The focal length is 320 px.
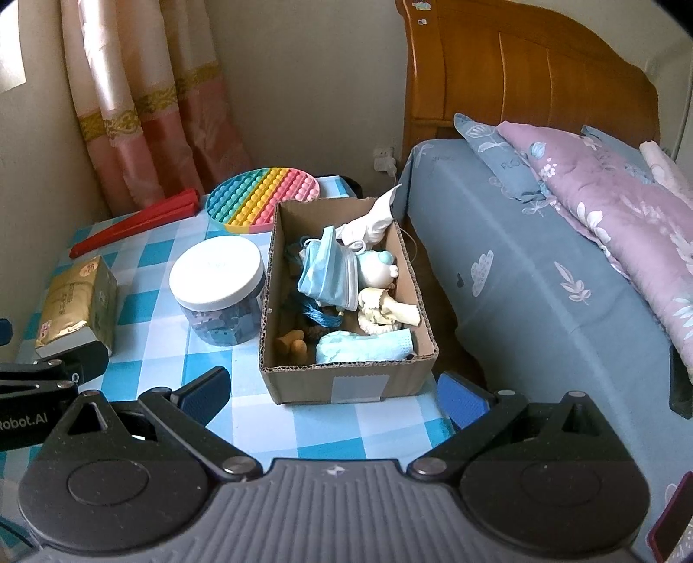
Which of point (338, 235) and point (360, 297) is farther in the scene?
point (338, 235)

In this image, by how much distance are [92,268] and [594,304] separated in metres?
0.819

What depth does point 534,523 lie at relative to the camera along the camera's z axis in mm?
38

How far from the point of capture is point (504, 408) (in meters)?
0.087

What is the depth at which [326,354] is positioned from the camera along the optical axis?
26.8cm

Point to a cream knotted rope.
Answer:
(385, 314)

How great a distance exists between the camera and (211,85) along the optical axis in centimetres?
77.9

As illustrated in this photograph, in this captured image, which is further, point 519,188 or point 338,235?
point 519,188

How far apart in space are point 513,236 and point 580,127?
966 mm

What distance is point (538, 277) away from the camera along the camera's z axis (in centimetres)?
53.1

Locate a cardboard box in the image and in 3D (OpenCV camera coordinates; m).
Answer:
(346, 392), at (0.007, 0.077, 0.253)

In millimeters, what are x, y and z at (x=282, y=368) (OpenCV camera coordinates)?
(-40, 51, 223)

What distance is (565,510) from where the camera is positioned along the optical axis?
0.127 feet

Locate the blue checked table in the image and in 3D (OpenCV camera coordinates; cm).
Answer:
(152, 342), at (-20.9, 5.1, 31.9)

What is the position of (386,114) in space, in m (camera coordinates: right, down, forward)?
(0.182, -0.689, 1.076)

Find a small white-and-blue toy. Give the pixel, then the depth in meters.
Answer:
[380, 267], 0.322 meters

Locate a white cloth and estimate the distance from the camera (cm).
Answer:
(367,224), 35.9 cm

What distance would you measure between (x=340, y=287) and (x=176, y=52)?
757 millimetres

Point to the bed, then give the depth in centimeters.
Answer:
[563, 282], 51.8 centimeters

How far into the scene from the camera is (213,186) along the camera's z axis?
0.808m

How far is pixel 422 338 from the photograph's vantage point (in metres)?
0.251

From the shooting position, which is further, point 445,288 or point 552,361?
point 445,288

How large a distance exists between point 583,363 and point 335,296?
0.435 meters
